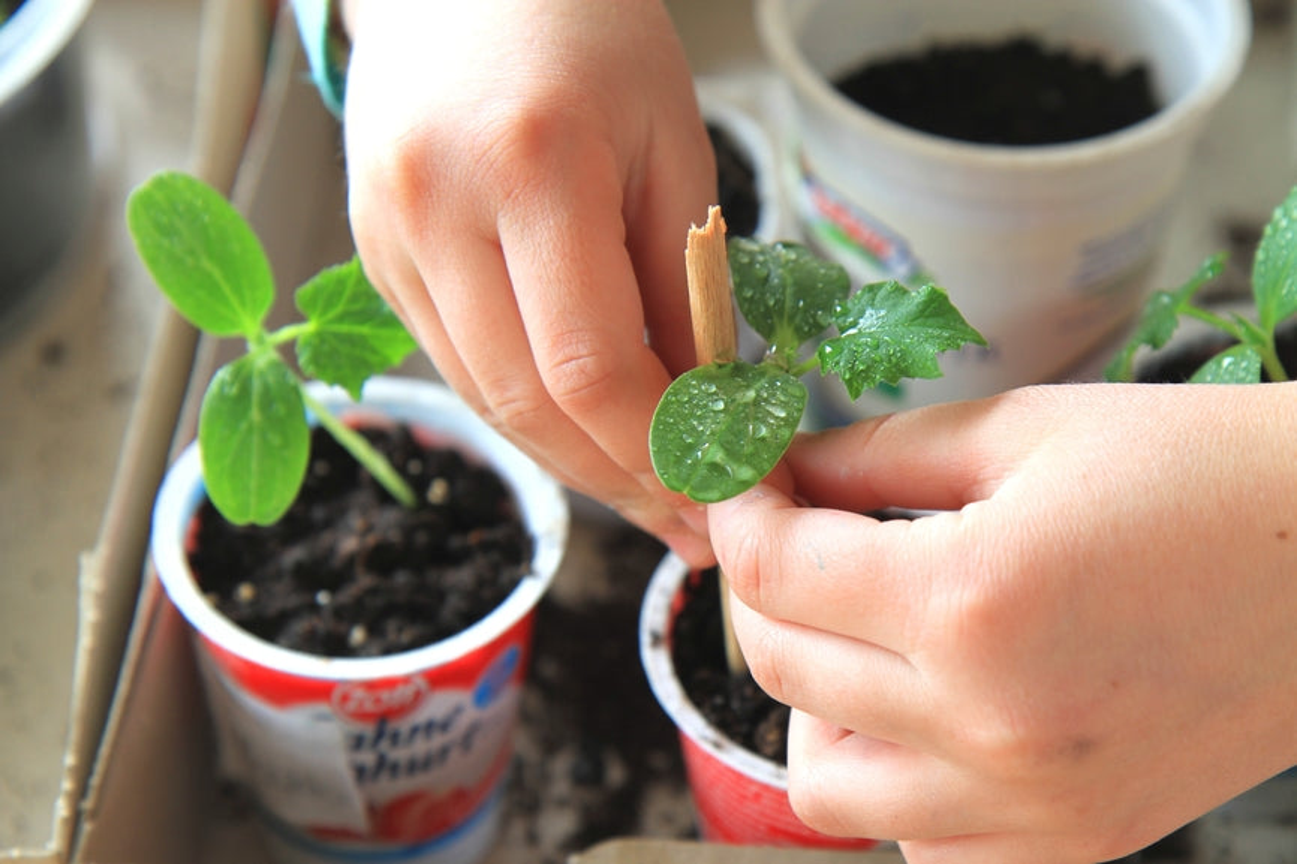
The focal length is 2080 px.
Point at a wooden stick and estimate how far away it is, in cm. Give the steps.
Position in the image: (712, 349)
Edge pixels: (707, 210), (734, 673)
Span in pixels = √((734 - 707)² + (673 - 210)²) = 464 px
Actual span ≈ 8.5 cm
Depth = focal length · actual span / span in pixels = 2080 · 8.5 / 464 = 38.1 cm
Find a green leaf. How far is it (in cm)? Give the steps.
Position in the image: (253, 439)
Edge pixels: (252, 521), (255, 352)
Span in pixels = √((255 - 252)² + (521 - 352)²) = 169 px
Actual span ≈ 3.8 cm
Depth = focal length · actual span / span in pixels = 2080 · 3.8 / 169 = 46.8 cm
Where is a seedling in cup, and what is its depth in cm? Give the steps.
Position in the image: (261, 375)
Edge pixels: (174, 171), (405, 503)
Span in pixels = √((405 - 174)² + (503 - 171)²) = 404 px
Actual span ≈ 9.1 cm
Depth = focal length · actual span / span in pixels = 2080 · 9.1 / 404 = 46.9 cm
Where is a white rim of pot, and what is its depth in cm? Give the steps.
Position in the image: (430, 418)
Edge pixels: (163, 583), (562, 493)
Span in pixels = √((562 - 163)² + (583 - 493)²) = 409 px
Actual span ≈ 9.9 cm
Depth = focal length · actual span / span in pixels = 2080 · 9.9 / 409 = 50.3 cm
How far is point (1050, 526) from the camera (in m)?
0.360
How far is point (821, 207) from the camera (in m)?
0.600
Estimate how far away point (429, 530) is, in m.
0.515
